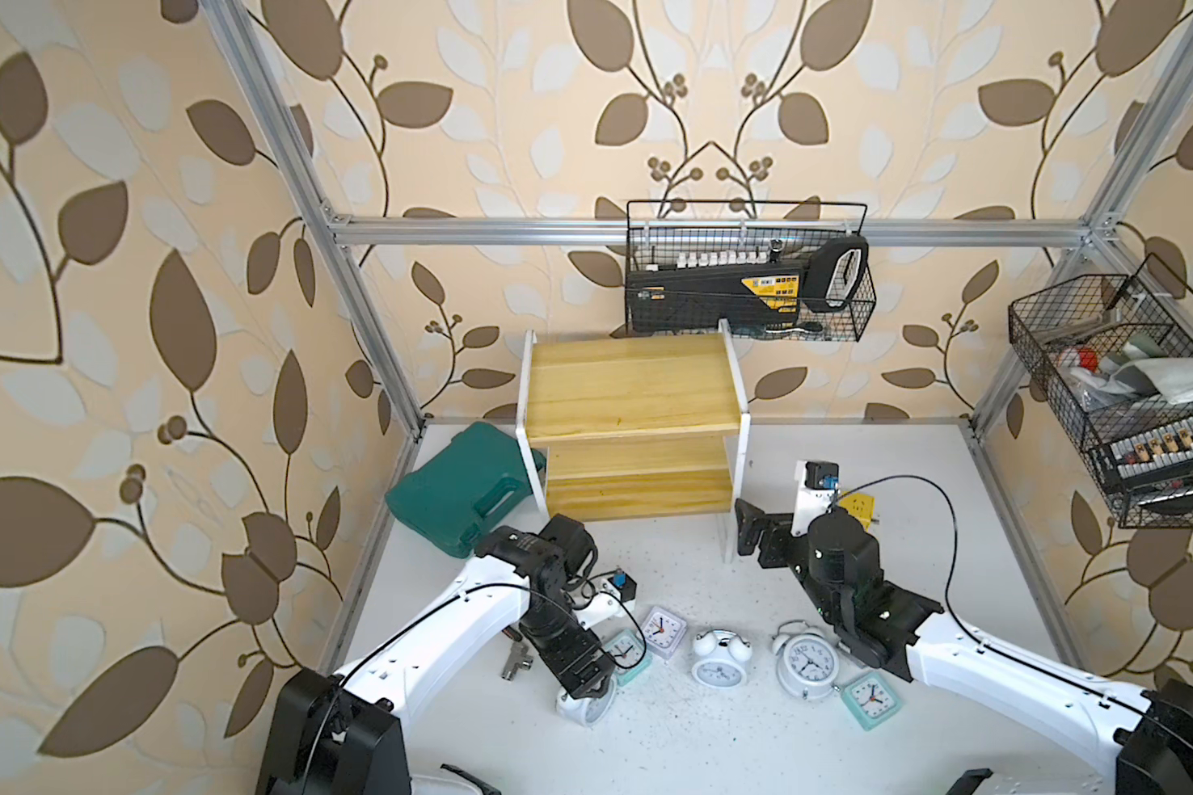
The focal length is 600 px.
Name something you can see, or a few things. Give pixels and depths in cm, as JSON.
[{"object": "black handled tool", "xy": [824, 258], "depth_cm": 85.2}, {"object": "black yellow box", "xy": [688, 296], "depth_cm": 84.6}, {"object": "white paper booklet", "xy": [1178, 380], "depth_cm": 64.7}]
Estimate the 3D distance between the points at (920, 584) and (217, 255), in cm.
91.6
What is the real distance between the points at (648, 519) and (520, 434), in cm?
25.9
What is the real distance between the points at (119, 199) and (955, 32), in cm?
97.5
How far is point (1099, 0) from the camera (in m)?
0.727
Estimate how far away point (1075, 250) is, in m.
0.940
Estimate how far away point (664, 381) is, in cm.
81.2
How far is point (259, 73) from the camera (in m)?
0.767
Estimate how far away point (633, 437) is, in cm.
75.9
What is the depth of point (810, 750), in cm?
83.7
